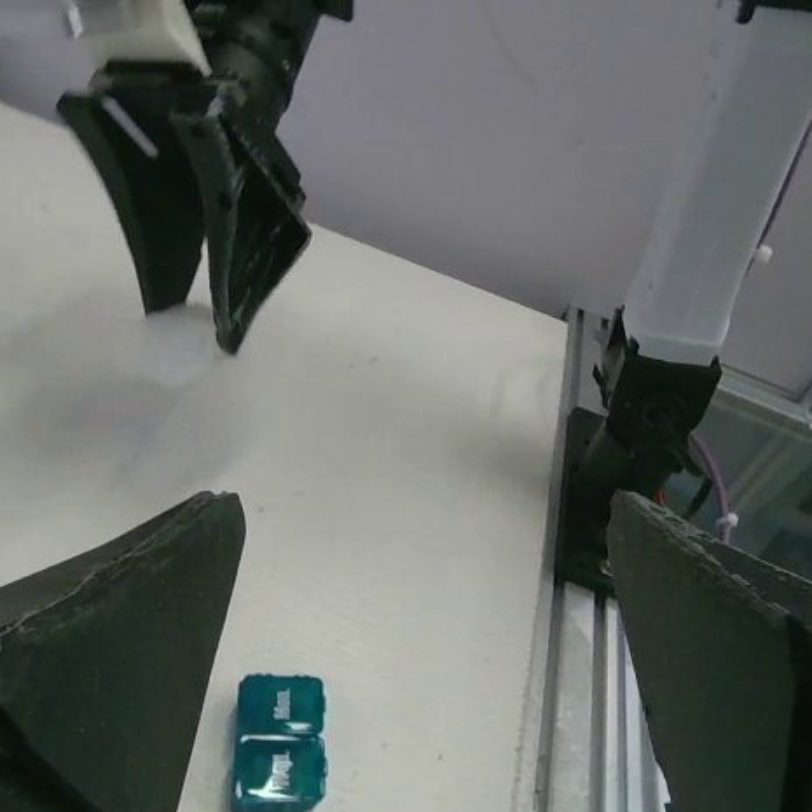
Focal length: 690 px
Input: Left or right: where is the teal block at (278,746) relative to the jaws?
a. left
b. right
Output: a
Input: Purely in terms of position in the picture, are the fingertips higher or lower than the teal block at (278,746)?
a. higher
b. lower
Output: a
